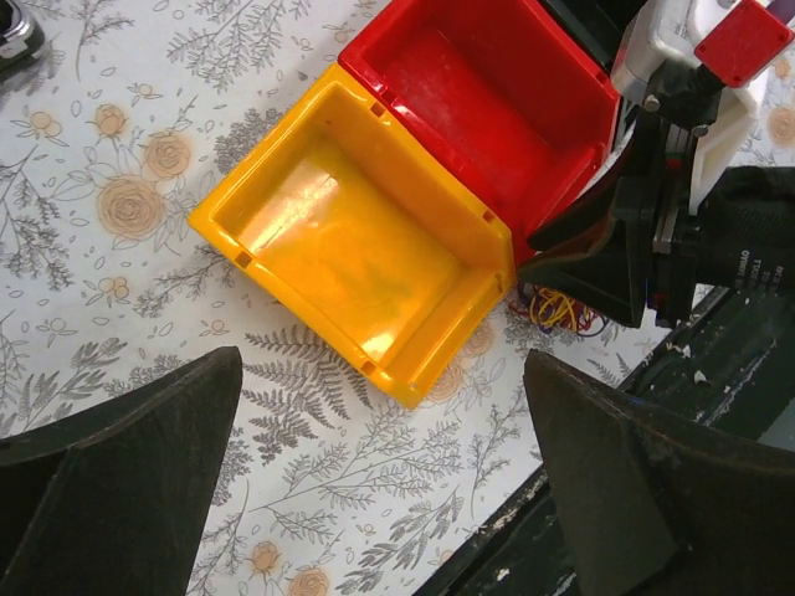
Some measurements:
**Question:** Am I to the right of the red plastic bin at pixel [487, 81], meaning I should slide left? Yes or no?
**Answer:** no

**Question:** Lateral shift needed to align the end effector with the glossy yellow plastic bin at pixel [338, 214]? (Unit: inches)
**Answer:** 1.3 in left, approximately.

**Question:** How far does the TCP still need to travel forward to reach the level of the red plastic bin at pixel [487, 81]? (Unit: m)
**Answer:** That'd be 0.275 m.

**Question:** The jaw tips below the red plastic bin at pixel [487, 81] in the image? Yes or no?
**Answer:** Yes.

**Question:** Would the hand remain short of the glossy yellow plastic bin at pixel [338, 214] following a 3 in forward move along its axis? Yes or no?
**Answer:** yes

